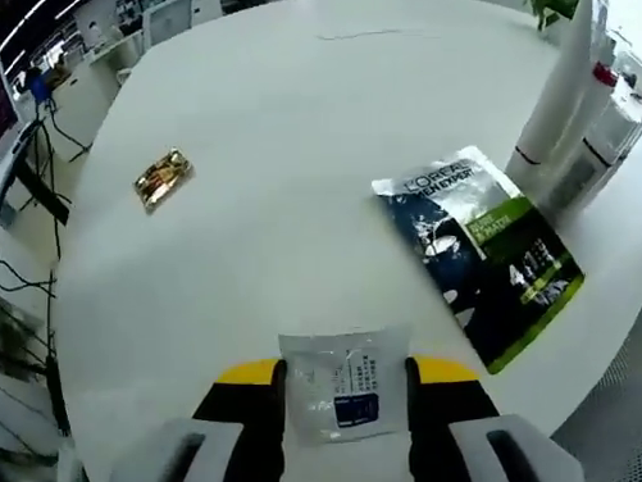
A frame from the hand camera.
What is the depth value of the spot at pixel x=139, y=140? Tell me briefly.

The depth is 294 mm.

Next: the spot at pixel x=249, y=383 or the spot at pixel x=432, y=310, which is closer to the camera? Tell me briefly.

Should be the spot at pixel x=249, y=383.

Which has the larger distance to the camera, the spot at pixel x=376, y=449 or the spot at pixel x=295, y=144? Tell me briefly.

I'd go with the spot at pixel x=295, y=144.

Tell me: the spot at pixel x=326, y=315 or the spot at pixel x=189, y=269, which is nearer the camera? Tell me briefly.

It's the spot at pixel x=326, y=315.

